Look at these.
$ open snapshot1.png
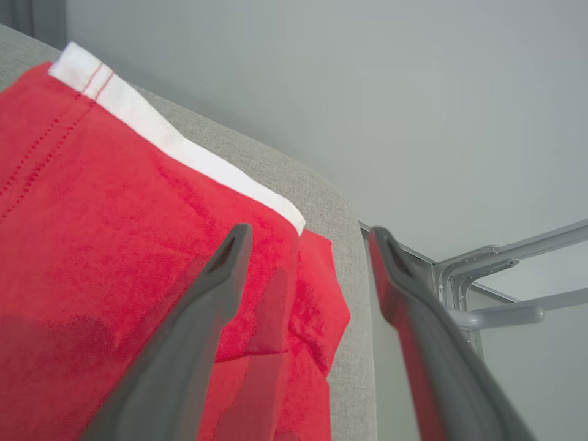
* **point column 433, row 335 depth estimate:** 64 millimetres
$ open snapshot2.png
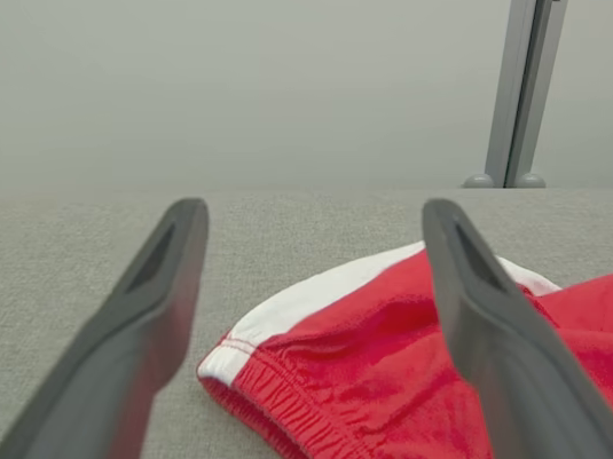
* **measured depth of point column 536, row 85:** 696 millimetres
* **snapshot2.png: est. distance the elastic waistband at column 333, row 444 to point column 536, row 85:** 622 millimetres
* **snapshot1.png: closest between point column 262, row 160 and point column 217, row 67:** Point column 262, row 160
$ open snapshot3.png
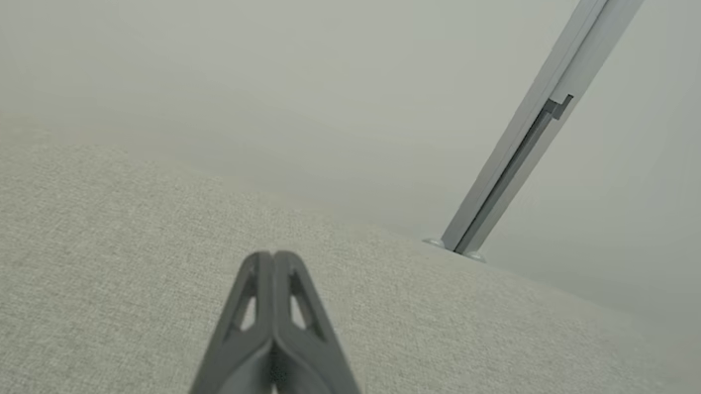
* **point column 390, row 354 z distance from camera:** 298 millimetres
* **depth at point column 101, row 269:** 270 millimetres
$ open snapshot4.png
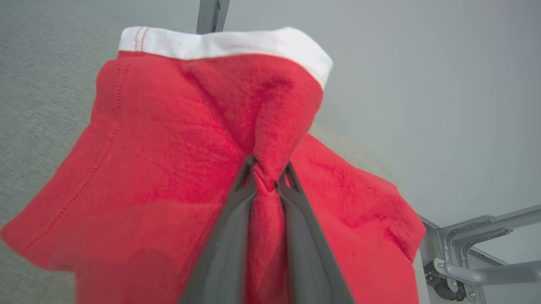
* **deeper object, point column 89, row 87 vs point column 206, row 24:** Point column 206, row 24
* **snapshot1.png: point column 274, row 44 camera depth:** 429 millimetres
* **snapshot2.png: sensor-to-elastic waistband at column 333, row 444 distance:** 210 millimetres
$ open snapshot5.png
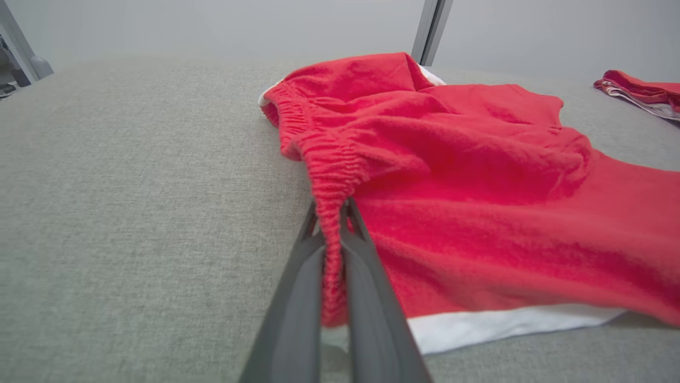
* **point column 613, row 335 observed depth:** 133 millimetres
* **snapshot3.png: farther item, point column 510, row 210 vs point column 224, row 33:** Point column 510, row 210
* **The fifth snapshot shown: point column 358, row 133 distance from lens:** 143 millimetres
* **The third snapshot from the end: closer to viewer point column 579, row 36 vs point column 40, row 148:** Point column 40, row 148
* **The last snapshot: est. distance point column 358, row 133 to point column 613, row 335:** 177 millimetres
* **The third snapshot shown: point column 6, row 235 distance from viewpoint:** 265 millimetres
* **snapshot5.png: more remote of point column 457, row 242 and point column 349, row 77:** Point column 349, row 77
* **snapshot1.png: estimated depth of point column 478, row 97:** 428 millimetres
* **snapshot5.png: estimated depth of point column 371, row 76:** 223 millimetres
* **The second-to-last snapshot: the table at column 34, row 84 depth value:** 153 millimetres
